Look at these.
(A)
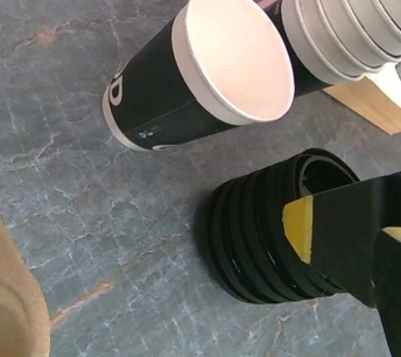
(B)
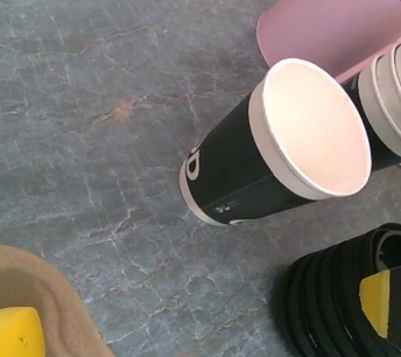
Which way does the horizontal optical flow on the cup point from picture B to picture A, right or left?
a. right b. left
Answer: b. left
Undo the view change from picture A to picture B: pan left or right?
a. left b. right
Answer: b. right
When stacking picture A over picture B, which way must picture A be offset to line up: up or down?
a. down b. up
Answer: a. down
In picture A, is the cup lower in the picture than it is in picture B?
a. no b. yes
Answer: a. no
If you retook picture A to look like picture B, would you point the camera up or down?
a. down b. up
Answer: b. up
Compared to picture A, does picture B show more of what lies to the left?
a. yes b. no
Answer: a. yes
